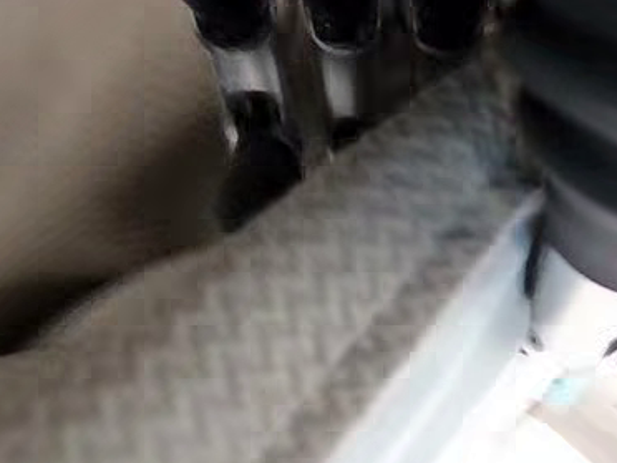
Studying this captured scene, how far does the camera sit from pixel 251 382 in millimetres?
67

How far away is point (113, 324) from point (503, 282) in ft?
0.205

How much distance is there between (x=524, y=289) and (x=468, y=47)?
50mm

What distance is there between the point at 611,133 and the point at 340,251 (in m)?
0.038

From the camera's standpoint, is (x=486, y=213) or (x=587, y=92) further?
(x=486, y=213)

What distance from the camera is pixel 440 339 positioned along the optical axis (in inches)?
3.01

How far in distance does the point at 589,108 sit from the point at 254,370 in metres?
0.052

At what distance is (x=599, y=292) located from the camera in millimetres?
80

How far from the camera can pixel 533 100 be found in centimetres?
7.3

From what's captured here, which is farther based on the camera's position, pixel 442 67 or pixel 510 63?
pixel 442 67

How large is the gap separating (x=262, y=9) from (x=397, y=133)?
0.131 feet

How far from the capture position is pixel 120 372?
6.6 centimetres

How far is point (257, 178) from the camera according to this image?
0.388 feet

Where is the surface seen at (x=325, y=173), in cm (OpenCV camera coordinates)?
(0.3, -0.9, 8.4)

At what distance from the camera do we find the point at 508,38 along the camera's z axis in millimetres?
67

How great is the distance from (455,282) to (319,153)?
7.3 centimetres

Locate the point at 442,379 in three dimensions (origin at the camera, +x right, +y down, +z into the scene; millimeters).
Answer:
(22, 25, 83)

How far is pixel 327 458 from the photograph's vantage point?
0.064 m

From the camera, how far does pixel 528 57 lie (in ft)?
0.211

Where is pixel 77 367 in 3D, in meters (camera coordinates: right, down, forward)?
(-0.028, 0.017, 0.067)

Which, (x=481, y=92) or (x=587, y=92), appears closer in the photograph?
(x=587, y=92)
